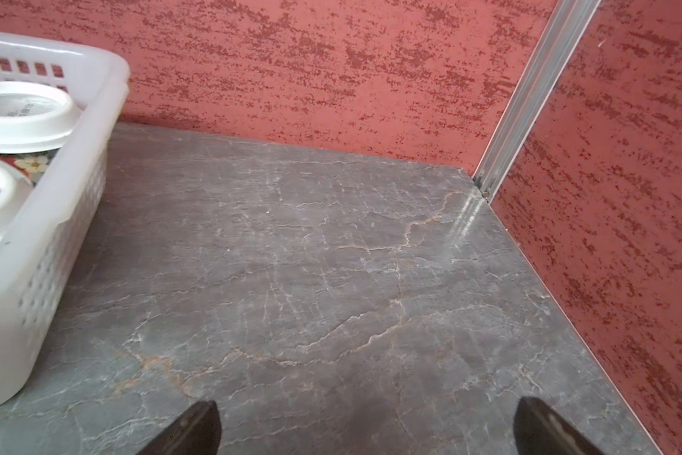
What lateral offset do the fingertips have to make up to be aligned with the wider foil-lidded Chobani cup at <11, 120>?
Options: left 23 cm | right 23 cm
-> left 23 cm
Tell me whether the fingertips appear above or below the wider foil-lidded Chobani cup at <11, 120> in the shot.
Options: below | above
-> below
